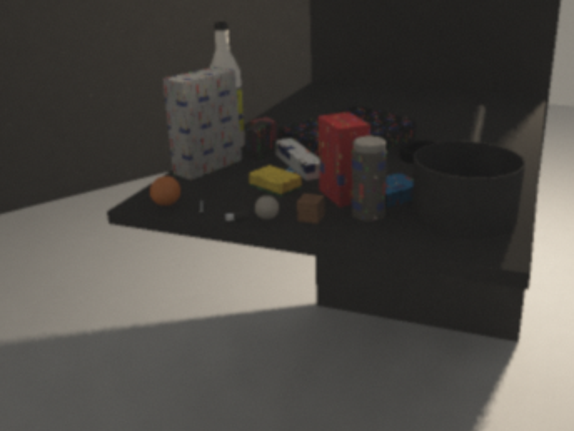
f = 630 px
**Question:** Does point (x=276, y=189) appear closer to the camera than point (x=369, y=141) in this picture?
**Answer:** no

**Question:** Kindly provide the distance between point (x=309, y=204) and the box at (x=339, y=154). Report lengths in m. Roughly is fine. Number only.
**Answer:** 0.1

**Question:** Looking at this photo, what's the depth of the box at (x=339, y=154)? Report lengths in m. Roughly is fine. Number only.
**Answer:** 1.2

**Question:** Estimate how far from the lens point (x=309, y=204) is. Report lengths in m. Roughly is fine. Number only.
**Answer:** 1.2

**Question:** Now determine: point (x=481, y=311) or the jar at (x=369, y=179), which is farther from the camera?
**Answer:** point (x=481, y=311)

